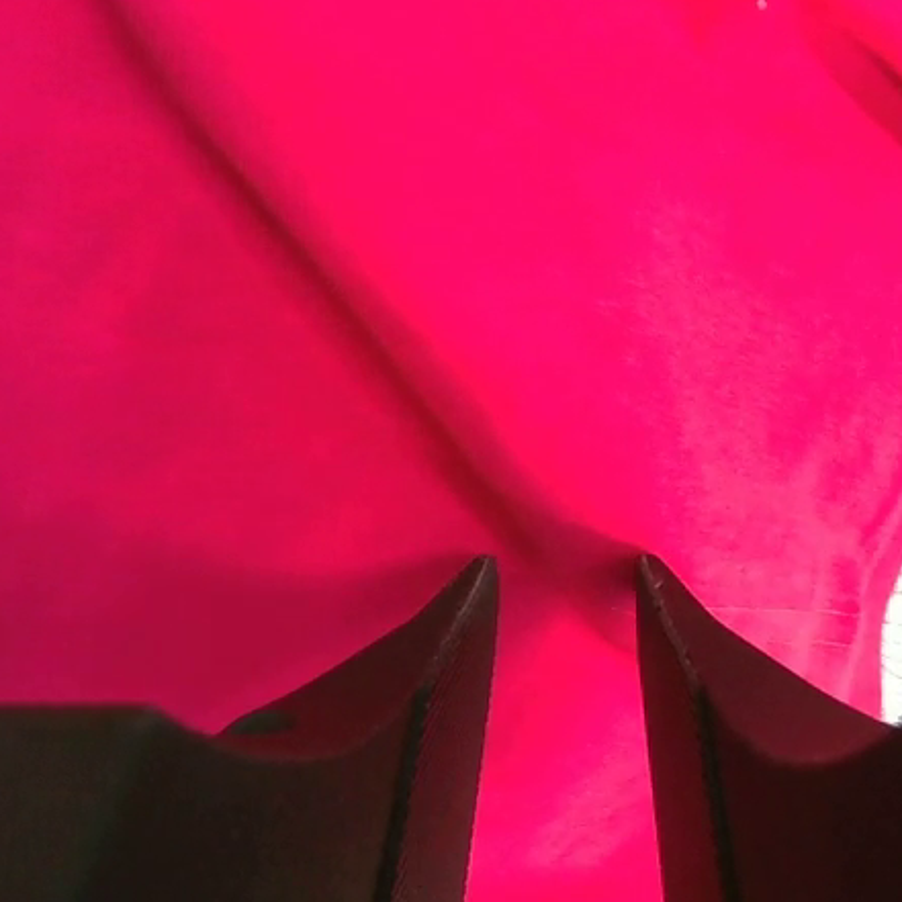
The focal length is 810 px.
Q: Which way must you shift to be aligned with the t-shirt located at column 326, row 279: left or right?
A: left
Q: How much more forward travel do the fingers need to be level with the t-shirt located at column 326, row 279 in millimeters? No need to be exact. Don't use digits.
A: twenty millimetres
